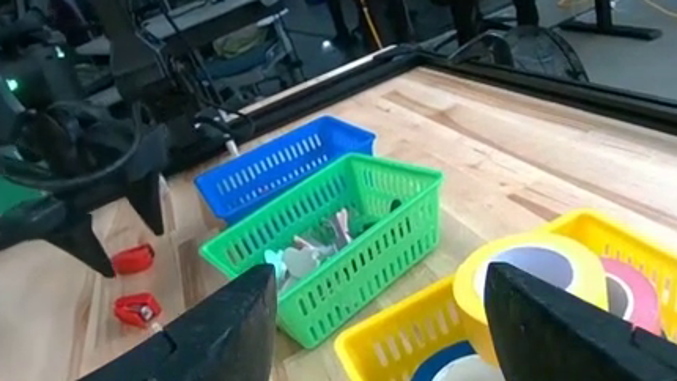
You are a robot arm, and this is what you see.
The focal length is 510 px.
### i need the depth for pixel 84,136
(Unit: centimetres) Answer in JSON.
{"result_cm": 43.0}

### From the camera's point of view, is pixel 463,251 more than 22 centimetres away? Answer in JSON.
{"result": true}

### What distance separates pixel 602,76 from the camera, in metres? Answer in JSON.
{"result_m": 2.614}

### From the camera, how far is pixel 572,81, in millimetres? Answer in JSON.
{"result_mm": 523}

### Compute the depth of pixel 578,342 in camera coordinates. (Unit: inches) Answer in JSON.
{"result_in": 2.8}

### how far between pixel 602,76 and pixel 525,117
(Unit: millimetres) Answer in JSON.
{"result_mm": 2452}

